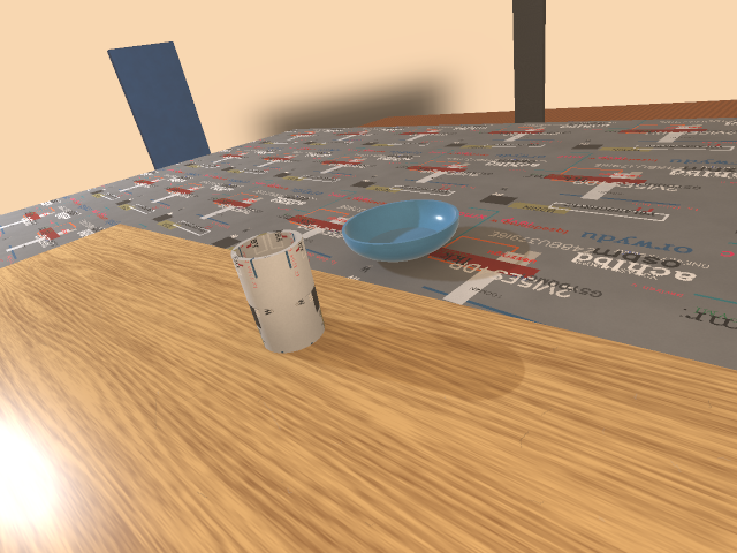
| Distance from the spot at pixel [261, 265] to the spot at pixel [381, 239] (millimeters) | 137 |
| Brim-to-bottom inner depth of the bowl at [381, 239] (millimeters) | 17 |
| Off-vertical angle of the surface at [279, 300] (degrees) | 1 |
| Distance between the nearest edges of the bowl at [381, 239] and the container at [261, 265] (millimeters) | 52 |
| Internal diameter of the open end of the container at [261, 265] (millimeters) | 30 |
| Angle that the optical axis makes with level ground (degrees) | 27 |
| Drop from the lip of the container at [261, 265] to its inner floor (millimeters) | 48 |
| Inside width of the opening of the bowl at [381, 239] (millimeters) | 77 |
